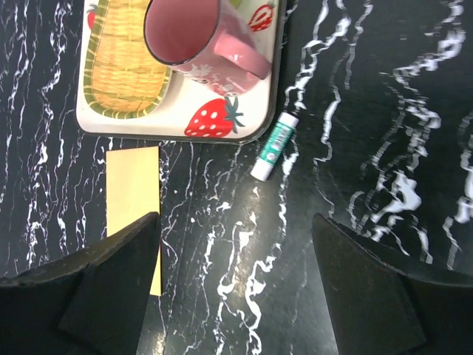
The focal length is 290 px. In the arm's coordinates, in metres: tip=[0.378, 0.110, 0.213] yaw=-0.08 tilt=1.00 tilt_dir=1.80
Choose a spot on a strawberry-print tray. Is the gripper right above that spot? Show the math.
Strawberry-print tray: at (191, 110)
Going straight down, the gripper lands at: (314, 206)
Offset right in the picture ≈ -0.161 m
Offset up in the picture ≈ 0.132 m
Picture right, in the arm's axes = (cos(yaw), sin(yaw)) = (cos(-0.08), sin(-0.08)) = (0.997, -0.080)
Picture up, in the arm's axes = (-sin(yaw), cos(yaw)) = (0.080, 0.997)
Move = offset right × picture right + offset up × picture up = -0.161 × (0.997, -0.080) + 0.132 × (0.080, 0.997) = (-0.150, 0.144) m
Goal = tip + move = (0.378, 0.110) + (-0.150, 0.144) = (0.228, 0.254) m
Length of the move = √((-0.150)² + 0.144²) = 0.208 m
Lined up (within 0.02 m)? 0.208 ≥ 0.02, so no
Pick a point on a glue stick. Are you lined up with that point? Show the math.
Glue stick: at (286, 123)
Going straight down, the gripper lands at: (314, 206)
Offset right in the picture ≈ -0.024 m
Offset up in the picture ≈ 0.093 m
Picture right, in the arm's axes = (cos(yaw), sin(yaw)) = (cos(-0.08), sin(-0.08)) = (0.997, -0.080)
Picture up, in the arm's axes = (-sin(yaw), cos(yaw)) = (0.080, 0.997)
Move = offset right × picture right + offset up × picture up = -0.024 × (0.997, -0.080) + 0.093 × (0.080, 0.997) = (-0.016, 0.095) m
Goal = tip + move = (0.378, 0.110) + (-0.016, 0.095) = (0.362, 0.205) m
Length of the move = √((-0.016)² + 0.095²) = 0.096 m
Lined up (within 0.02 m)? 0.096 ≥ 0.02, so no
